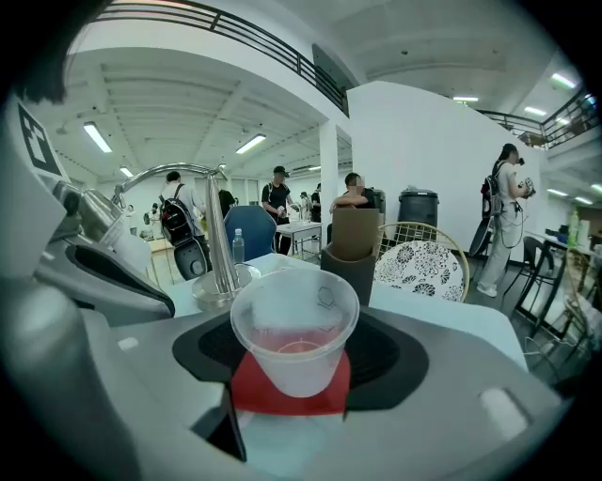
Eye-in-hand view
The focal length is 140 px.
Which one is farther, camera-wise: the spot at (x=406, y=265) or the spot at (x=392, y=185)? Answer in JSON.
Answer:
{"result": "spot at (x=392, y=185)"}
the camera and the spot at (x=408, y=260) less than 90 cm apart? Answer in JSON.
Answer:
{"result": true}
Check which of the spot at (x=342, y=238) and the spot at (x=426, y=257) is farther from the camera. Answer in JSON.
Answer:
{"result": "spot at (x=426, y=257)"}
please estimate depth for the spot at (x=340, y=239)
Use cm. Answer in JSON.
Answer:
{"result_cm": 24.2}
What's the camera's distance to the spot at (x=384, y=289)? Use cm. Answer in JSON.
Answer:
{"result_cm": 24.5}
What distance separates the spot at (x=406, y=265) from the spot at (x=408, y=260)? Use cm. Answer in JSON.
Answer:
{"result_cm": 2.4}
